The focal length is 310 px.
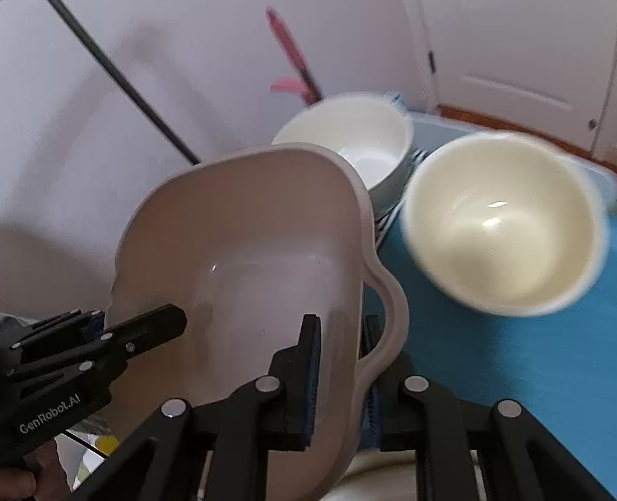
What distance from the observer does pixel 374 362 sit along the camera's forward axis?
79mm

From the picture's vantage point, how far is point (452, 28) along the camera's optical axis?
2.820 ft

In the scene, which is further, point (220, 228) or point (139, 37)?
point (139, 37)

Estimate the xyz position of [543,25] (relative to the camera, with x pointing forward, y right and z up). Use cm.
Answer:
(57.3, 74.7, 74.9)

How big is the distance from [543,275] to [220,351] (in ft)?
0.639

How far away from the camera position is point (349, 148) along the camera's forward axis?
0.820 feet

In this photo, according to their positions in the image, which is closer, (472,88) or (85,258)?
(85,258)

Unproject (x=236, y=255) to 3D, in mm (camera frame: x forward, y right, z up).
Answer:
(185, -44, -3)

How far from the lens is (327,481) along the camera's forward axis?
0.072m

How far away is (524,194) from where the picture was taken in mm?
160

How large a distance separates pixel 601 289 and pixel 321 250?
17.2 centimetres

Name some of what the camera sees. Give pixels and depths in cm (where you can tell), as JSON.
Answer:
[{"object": "white bowl", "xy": [352, 142], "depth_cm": 24.8}, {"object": "white door", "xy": [512, 8]}, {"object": "blue tablecloth", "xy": [562, 382], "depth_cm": 11.4}, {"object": "cream bowl", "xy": [502, 222], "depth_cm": 16.8}, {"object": "black pole", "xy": [113, 68], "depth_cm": 41.1}, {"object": "handle", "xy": [394, 316], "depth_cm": 8.2}]

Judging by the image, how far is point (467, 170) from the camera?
0.175 metres

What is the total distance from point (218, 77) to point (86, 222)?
17.30 inches

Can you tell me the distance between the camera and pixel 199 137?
66.1cm

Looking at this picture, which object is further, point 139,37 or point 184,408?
point 139,37

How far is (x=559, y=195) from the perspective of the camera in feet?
0.446

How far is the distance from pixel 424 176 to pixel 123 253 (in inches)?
7.22
